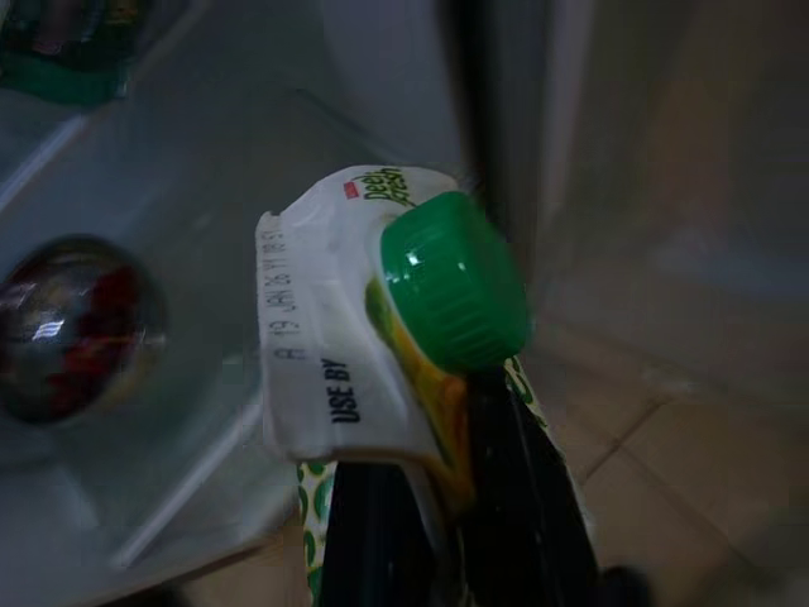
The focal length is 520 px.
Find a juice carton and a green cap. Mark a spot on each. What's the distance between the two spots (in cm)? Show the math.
Juice carton: pixel (341, 329), depth ≈ 6.8 cm
Green cap: pixel (455, 299), depth ≈ 6.4 cm
Gap in the image plane ≈ 1.5 cm
Depth gap = 6.8 − 6.4 = 0.4 cm
Straight-line distance = √(gap in the image plane² + depth gap²) = √(1.5² + 0.4²) = 1.6 cm
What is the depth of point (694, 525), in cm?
62.9
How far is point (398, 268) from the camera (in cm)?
6.7
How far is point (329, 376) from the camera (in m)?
0.063
